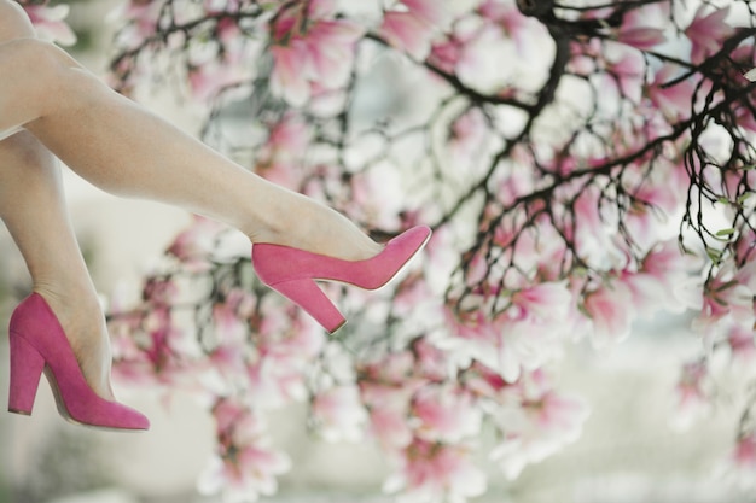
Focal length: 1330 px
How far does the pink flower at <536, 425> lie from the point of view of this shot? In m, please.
2.104 m
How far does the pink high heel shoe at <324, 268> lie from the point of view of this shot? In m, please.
1.580 m
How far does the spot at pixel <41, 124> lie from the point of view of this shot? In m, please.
1.477 m
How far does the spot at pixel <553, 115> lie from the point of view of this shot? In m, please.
2.202 m
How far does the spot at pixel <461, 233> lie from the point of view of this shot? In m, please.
2.172 m
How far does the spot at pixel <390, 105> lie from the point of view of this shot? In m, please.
2.228 m
